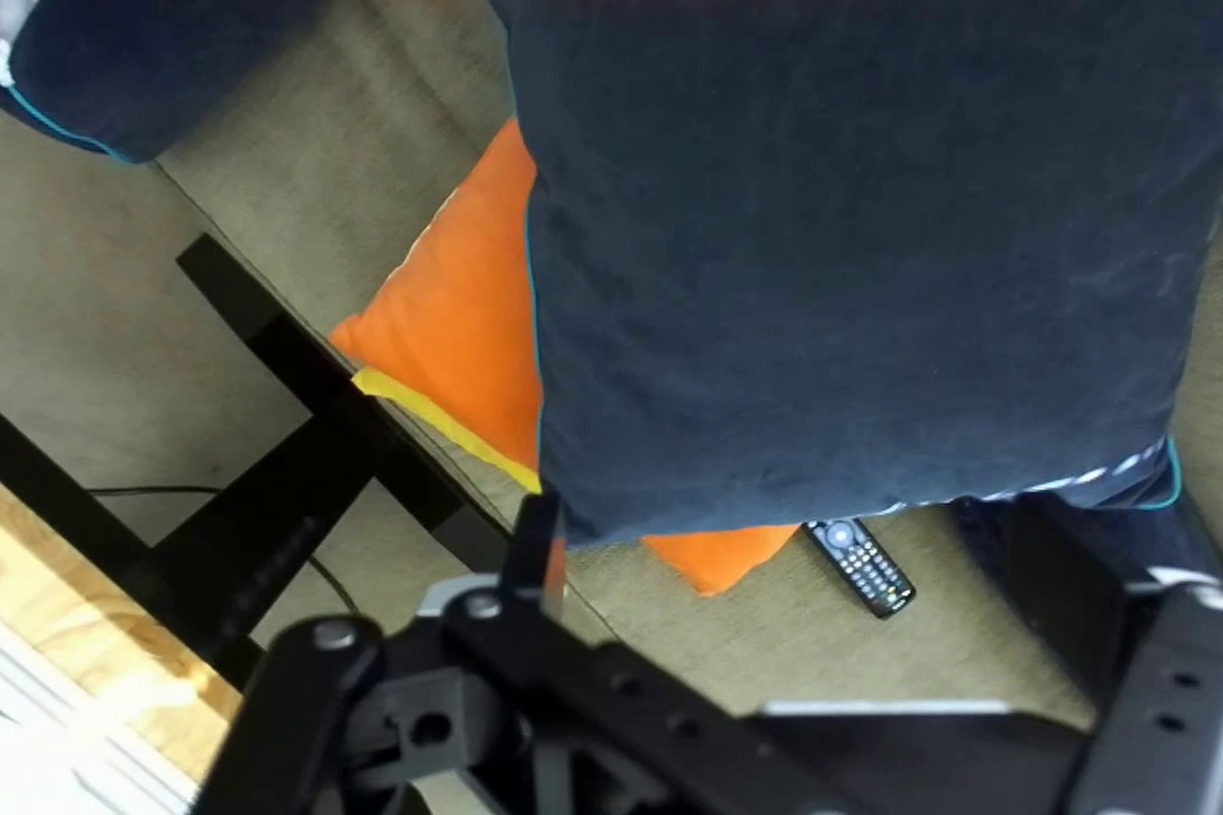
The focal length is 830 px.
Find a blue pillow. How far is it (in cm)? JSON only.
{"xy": [879, 196], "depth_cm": 37.9}
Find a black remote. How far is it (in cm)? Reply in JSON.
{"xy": [843, 539], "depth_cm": 80.7}
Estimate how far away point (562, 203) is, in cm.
43.3
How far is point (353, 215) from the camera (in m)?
0.75
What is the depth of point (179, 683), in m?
0.56
